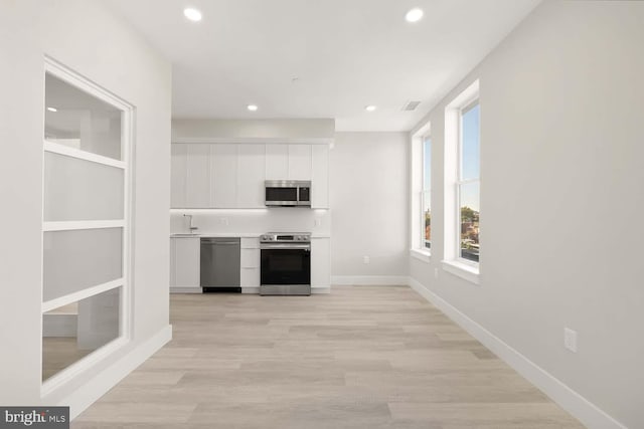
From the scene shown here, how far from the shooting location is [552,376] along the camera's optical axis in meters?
2.21

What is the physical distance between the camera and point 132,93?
2617 mm

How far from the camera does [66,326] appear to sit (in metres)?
2.03

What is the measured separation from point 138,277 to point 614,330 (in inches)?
121

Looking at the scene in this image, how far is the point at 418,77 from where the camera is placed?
3598 mm

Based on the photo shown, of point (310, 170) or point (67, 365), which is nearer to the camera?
point (67, 365)

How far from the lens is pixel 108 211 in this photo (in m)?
2.44

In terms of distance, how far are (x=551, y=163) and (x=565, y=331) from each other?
1053mm

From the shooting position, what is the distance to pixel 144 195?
2793mm

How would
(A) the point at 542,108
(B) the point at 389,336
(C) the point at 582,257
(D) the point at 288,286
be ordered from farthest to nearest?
(D) the point at 288,286 → (B) the point at 389,336 → (A) the point at 542,108 → (C) the point at 582,257

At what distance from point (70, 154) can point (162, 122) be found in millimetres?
1145

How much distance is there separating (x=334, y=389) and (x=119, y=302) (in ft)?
5.51

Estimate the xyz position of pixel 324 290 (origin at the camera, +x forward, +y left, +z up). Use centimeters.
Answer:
(534, -4, -118)

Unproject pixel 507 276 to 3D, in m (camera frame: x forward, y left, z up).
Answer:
(2.78, -1.49, -0.50)

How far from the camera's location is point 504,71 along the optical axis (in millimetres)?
2820

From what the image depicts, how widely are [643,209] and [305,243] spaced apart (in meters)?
4.03

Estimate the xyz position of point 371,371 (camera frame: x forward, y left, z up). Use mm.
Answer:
(2584, -371, -1169)

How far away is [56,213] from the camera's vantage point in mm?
1940

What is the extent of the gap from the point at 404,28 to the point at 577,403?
2.73m

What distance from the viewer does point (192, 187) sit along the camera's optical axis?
5.42m

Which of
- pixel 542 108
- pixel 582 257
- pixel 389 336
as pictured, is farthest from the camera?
pixel 389 336

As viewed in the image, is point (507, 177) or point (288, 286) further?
point (288, 286)
